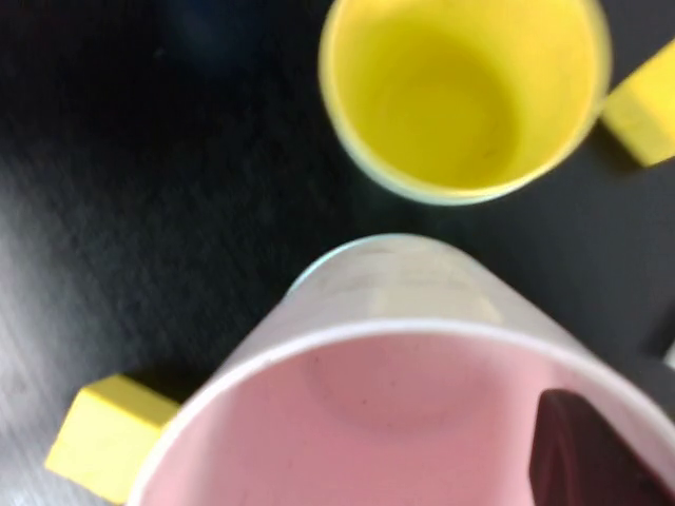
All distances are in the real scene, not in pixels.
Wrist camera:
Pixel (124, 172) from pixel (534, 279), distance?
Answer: 0.194 m.
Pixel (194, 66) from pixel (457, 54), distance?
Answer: 0.119 m.
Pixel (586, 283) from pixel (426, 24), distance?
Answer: 0.135 m.
